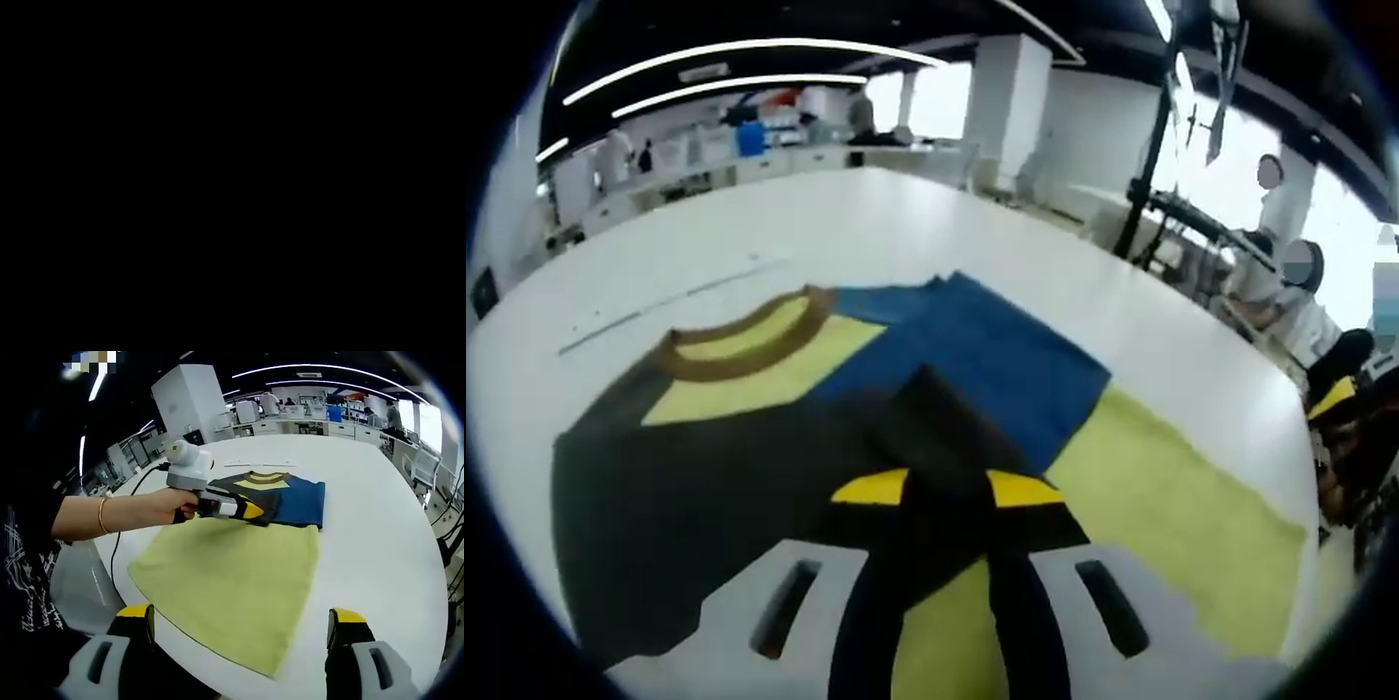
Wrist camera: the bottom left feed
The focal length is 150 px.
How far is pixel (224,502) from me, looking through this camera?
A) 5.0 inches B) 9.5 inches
B
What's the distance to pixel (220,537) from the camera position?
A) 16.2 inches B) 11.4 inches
B
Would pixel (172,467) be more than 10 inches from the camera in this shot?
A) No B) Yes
A
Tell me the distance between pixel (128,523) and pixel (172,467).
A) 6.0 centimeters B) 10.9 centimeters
B
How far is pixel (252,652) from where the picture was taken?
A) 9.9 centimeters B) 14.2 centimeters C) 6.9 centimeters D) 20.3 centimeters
B
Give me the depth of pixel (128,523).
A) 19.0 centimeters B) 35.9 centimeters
A
